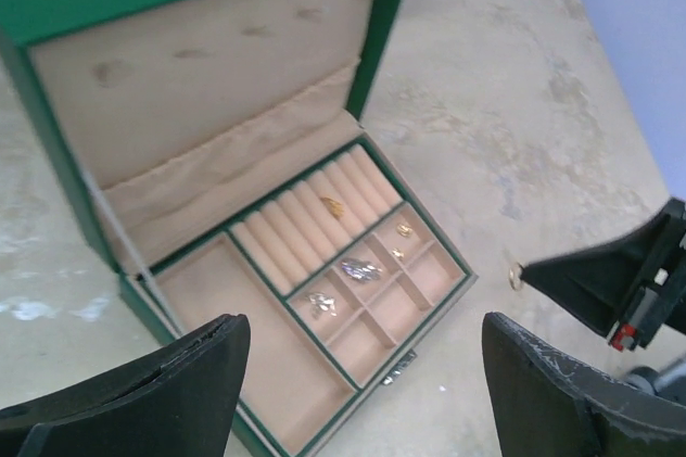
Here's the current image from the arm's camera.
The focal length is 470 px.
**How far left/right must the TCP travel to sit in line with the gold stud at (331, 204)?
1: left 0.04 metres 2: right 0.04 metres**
1

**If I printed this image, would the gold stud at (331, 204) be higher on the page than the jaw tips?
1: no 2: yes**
2

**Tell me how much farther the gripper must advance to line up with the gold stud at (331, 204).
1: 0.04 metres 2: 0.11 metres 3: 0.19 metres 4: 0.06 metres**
3

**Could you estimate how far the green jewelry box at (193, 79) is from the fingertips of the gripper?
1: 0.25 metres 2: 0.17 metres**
2

